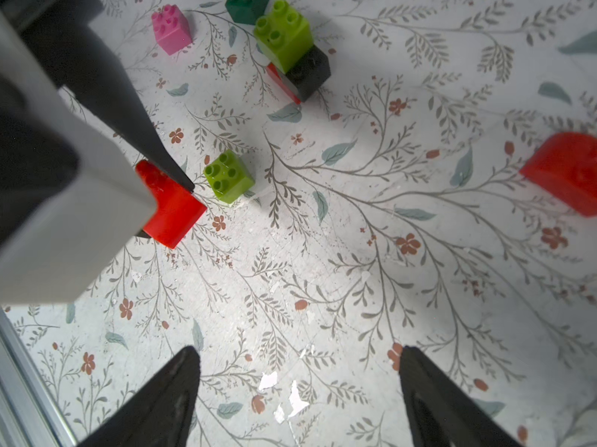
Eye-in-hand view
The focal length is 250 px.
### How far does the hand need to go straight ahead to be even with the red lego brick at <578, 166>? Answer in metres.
0.091 metres

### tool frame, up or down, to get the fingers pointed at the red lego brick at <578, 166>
up

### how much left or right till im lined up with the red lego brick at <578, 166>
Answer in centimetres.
right by 16.9 centimetres

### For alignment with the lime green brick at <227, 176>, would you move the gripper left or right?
left

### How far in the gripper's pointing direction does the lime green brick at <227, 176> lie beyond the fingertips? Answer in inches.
5.5 inches

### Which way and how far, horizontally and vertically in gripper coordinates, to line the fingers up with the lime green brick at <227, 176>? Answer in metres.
left by 0.064 metres, then up by 0.024 metres

